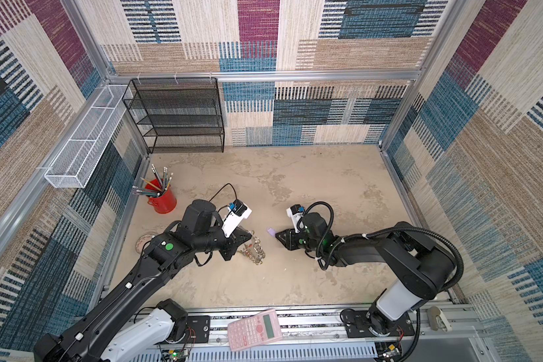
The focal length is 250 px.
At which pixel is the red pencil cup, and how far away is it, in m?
(162, 197), 0.924 m
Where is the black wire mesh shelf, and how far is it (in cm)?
(185, 115), 111.5 cm
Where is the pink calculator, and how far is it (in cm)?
(263, 328), 74.0 cm
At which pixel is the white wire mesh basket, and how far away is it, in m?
(70, 167), 0.713 m
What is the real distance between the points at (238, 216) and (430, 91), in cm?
87.1
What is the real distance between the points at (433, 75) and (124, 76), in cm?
115.0
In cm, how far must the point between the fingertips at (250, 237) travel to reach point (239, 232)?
7.3
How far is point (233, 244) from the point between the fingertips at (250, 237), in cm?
11.0
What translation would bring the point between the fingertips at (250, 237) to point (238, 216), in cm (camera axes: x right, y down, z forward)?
-2.9, -7.5, -9.0
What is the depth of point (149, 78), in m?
0.936
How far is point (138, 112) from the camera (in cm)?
109.3
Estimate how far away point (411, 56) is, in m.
0.925
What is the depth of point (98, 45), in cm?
86.6
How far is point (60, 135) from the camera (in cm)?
72.9
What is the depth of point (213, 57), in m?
0.915
